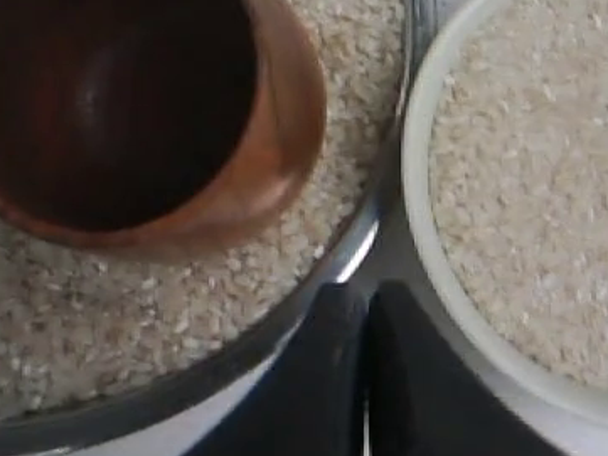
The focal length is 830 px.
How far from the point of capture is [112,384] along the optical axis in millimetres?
217

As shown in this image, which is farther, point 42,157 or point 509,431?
point 42,157

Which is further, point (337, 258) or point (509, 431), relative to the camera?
point (337, 258)

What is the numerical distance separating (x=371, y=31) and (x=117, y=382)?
0.385 feet

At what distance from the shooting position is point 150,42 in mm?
221

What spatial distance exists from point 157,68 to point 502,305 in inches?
4.35

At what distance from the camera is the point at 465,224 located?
0.694ft

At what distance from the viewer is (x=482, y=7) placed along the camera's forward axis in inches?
8.48

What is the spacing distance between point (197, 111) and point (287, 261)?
4.8 cm

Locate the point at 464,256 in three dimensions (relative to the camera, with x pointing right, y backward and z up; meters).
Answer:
(0.041, -0.210, -0.007)

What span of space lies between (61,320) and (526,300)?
4.71 inches

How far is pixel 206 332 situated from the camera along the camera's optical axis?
8.61 inches

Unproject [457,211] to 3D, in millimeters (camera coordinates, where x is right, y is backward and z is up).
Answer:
(39, -212, 4)

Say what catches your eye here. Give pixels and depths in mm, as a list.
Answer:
- white bowl (418, 128): 210 mm

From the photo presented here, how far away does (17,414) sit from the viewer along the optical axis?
21.5cm

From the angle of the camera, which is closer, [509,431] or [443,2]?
[509,431]

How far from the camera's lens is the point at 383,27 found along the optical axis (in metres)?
0.23

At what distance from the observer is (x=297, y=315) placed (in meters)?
0.22
